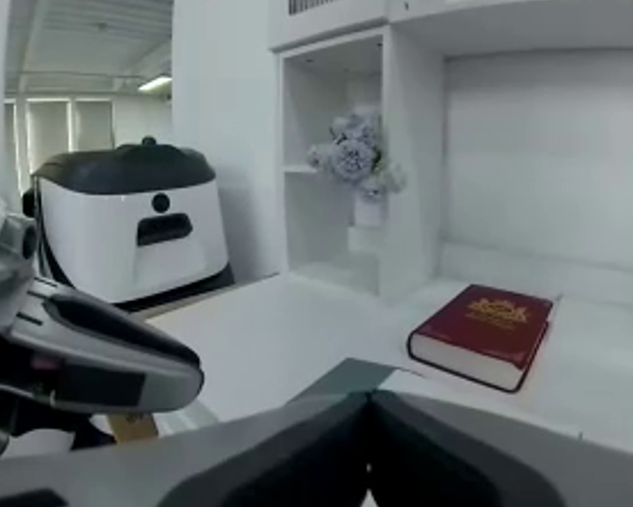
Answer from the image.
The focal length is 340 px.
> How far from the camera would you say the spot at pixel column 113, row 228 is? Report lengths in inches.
approximately 34.9 in
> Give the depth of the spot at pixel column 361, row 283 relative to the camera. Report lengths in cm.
approximately 74.7 cm
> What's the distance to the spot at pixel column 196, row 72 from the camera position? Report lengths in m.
approximately 1.416 m
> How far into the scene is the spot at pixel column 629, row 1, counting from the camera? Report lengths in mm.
approximately 267 mm
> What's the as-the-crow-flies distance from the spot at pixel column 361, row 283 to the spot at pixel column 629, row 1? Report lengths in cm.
approximately 68.5 cm
